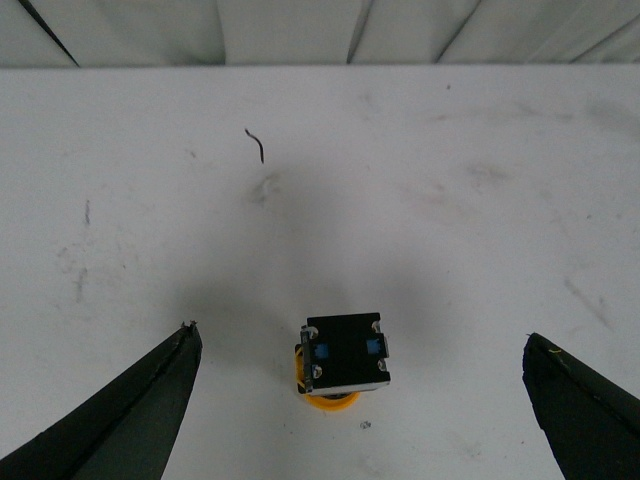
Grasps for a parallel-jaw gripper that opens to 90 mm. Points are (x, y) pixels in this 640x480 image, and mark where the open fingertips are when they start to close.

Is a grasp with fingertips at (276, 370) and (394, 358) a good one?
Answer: Yes

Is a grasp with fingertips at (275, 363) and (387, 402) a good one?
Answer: Yes

